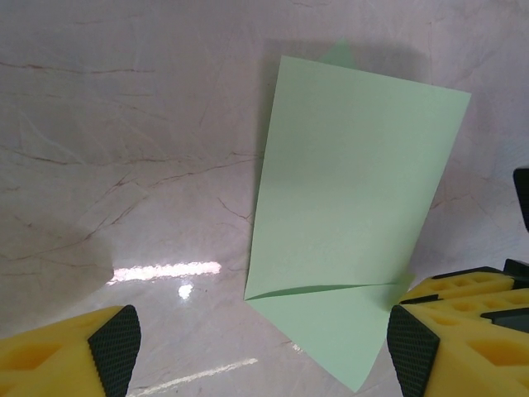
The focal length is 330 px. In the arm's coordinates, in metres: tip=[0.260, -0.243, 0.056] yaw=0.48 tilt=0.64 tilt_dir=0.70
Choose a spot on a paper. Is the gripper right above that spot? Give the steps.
Paper: at (359, 145)
Where the gripper would land: (200, 266)
Offset right in the picture: about 0.081 m
Offset up in the picture: about 0.039 m
Picture right, in the arm's axes = (cos(yaw), sin(yaw)) = (cos(0.48), sin(0.48)) = (0.887, 0.462)
Picture up, in the arm's axes = (-sin(yaw), cos(yaw)) = (-0.462, 0.887)
Move = offset right * picture right + offset up * picture up = 0.081 * (0.887, 0.462) + 0.039 * (-0.462, 0.887) = (0.054, 0.072) m
New position = tip + move = (0.260, -0.243) + (0.054, 0.072) = (0.314, -0.171) m
Distance to move = sqrt(0.054^2 + 0.072^2) = 0.090 m
Lined up (within 0.02 m)? 0.090 >= 0.02, so no
